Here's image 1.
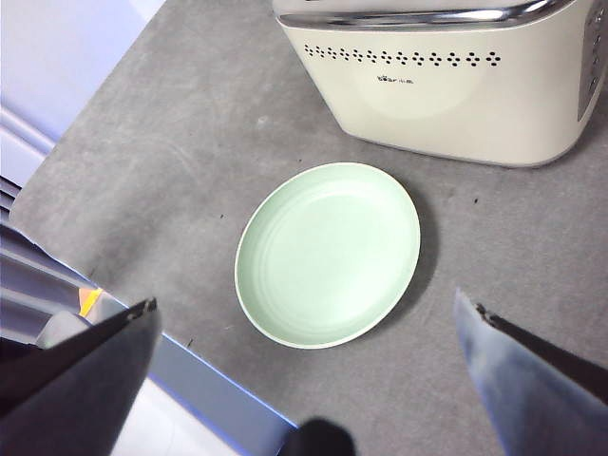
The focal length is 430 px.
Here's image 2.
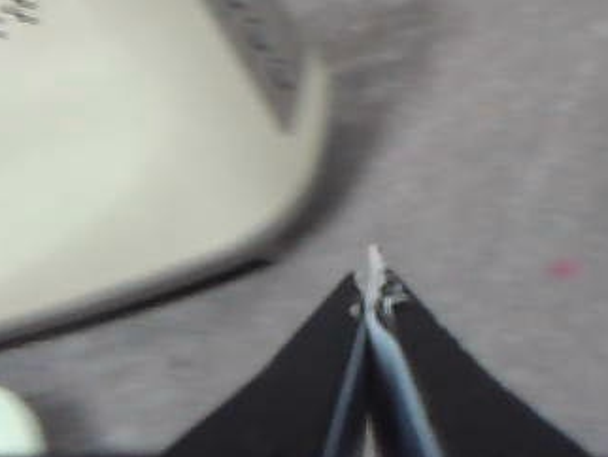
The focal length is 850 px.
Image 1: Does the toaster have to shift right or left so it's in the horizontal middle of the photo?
left
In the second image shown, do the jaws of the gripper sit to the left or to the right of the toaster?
right
